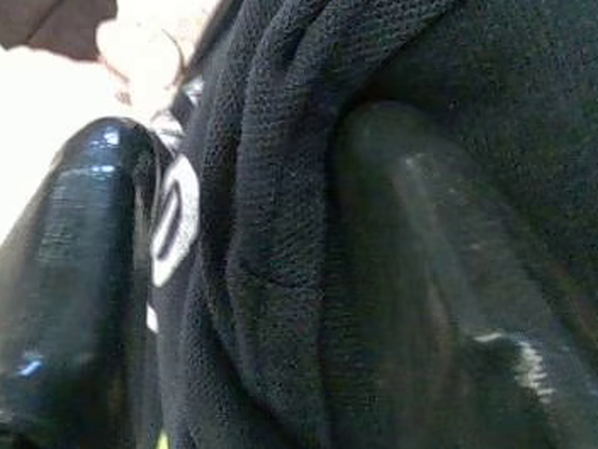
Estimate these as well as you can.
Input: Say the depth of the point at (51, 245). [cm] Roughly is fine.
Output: 6 cm
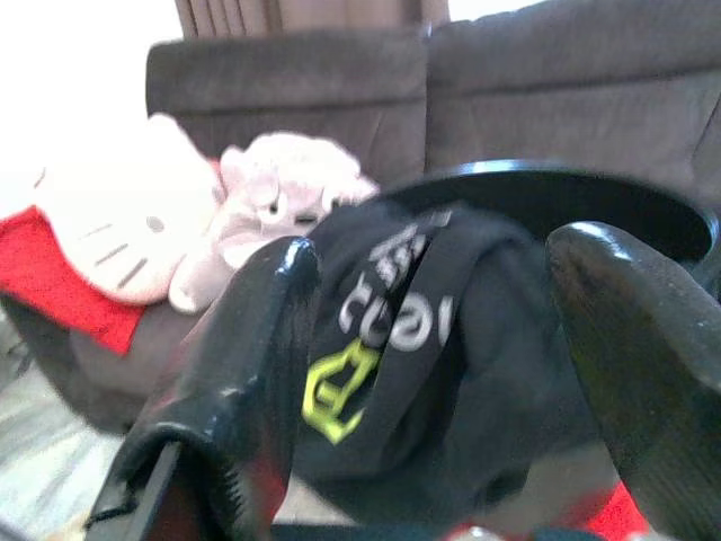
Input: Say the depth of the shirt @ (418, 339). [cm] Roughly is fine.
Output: 23 cm
